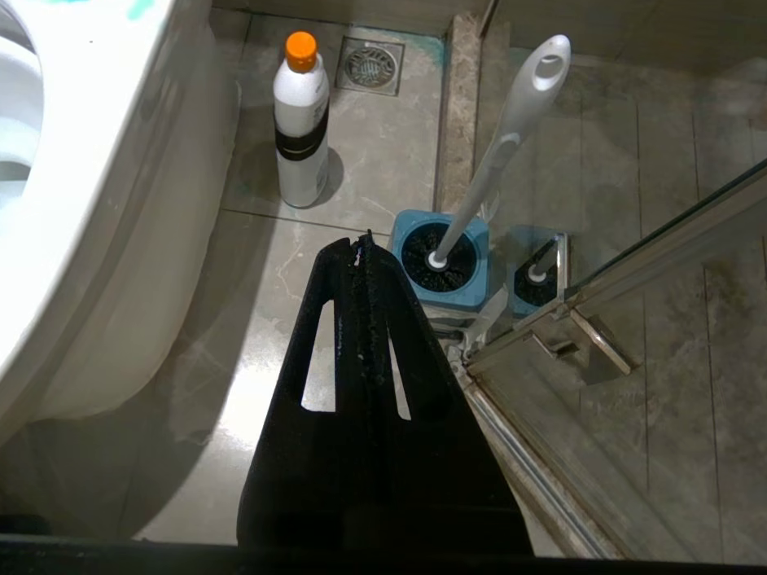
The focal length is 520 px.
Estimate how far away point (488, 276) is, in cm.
55.0
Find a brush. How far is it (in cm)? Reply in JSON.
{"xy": [504, 142], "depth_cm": 34.8}
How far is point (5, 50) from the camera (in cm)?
41.1
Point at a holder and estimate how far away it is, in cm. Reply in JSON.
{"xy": [440, 261], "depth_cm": 56.2}
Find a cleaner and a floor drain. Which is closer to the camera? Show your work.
Cleaner: at (299, 127), depth ~ 57.6 cm
Floor drain: at (370, 65), depth ~ 84.3 cm
Depths: 57.6 < 84.3
Closer to the camera: cleaner
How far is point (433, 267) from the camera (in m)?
0.564
